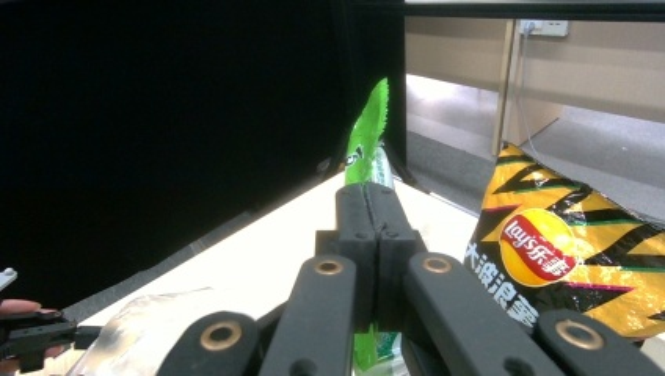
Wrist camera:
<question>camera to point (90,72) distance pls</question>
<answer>About 96.9 centimeters.</answer>
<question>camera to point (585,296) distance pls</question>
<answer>About 21.3 centimeters.</answer>
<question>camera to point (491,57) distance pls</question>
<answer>About 153.6 centimeters.</answer>
